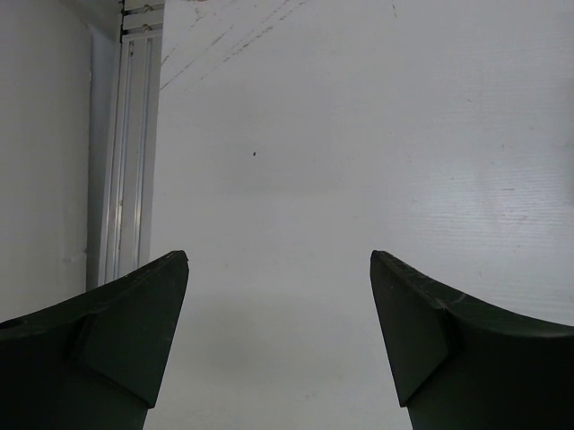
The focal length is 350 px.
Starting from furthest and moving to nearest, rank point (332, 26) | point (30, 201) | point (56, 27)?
1. point (56, 27)
2. point (30, 201)
3. point (332, 26)

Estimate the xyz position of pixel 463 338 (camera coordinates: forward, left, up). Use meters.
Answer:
(0.070, -0.035, -0.024)

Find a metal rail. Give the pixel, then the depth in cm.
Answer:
(130, 134), 46.9 cm

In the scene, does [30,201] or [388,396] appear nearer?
[388,396]

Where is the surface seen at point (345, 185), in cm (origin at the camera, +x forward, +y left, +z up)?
(37.7, -6.0, 3.7)

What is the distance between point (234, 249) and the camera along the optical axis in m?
0.40

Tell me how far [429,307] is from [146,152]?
446 mm

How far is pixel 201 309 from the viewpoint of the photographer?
40.1 cm

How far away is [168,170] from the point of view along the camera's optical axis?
431 mm

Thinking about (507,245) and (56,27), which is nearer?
(507,245)

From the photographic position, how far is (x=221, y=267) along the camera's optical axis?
0.40m

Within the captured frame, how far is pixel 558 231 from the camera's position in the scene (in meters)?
0.33

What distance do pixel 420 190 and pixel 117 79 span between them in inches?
16.96

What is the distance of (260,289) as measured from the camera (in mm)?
387

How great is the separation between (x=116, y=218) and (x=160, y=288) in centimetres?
39.3

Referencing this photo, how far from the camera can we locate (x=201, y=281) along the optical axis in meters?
0.41

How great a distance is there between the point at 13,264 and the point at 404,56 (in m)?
0.50

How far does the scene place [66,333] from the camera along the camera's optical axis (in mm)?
70
